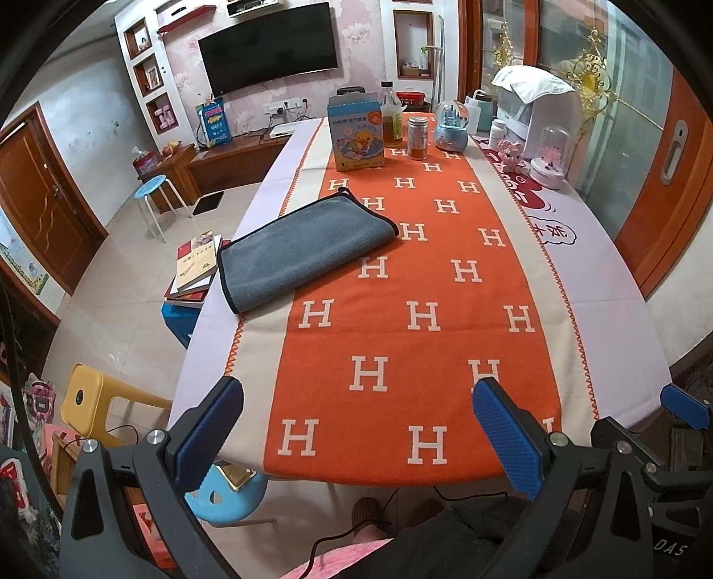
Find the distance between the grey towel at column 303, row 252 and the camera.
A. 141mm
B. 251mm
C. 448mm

C

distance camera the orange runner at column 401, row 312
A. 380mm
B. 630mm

A

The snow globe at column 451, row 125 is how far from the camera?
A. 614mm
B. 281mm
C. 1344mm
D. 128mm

A

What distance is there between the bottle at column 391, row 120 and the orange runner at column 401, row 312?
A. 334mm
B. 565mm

B

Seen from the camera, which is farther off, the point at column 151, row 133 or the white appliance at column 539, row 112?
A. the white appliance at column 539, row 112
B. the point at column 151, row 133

B

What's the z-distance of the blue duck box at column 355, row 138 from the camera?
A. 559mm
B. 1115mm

A

